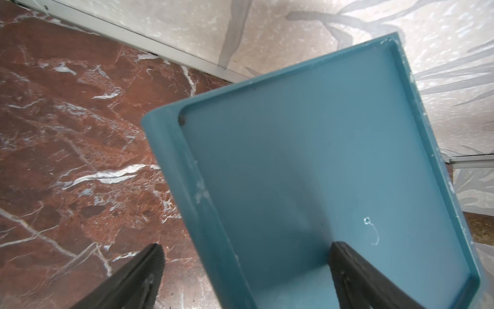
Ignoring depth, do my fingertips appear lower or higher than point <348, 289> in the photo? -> higher
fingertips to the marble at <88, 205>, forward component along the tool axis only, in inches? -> 4.8
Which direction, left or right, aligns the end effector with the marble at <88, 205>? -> left
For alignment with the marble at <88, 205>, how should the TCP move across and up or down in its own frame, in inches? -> left 8.6, down 3.1
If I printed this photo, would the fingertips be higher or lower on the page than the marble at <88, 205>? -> lower
